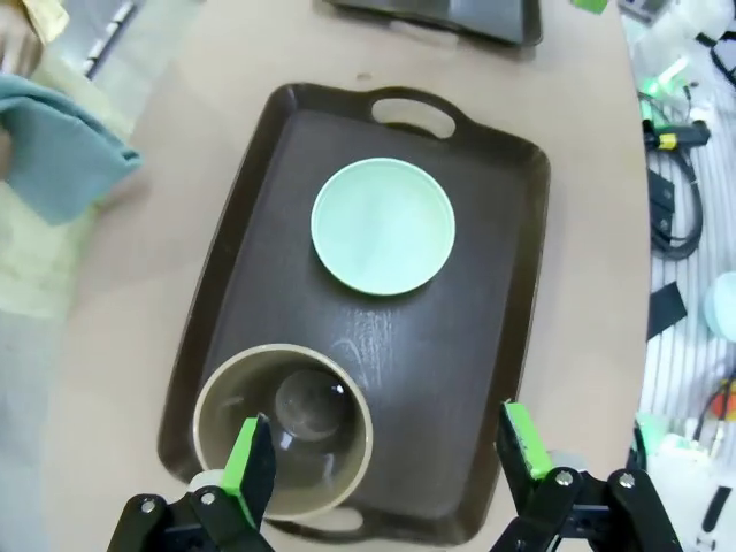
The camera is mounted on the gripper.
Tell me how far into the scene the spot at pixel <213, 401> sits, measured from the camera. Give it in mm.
Approximately 198 mm

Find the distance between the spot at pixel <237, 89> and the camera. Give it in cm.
Approximately 40.9 cm

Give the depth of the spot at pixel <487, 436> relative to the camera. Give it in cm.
Approximately 33.9 cm

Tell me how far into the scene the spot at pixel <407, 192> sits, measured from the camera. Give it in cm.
Approximately 33.6 cm

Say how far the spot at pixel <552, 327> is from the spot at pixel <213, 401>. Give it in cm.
Approximately 31.0 cm

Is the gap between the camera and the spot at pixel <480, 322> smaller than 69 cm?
Yep

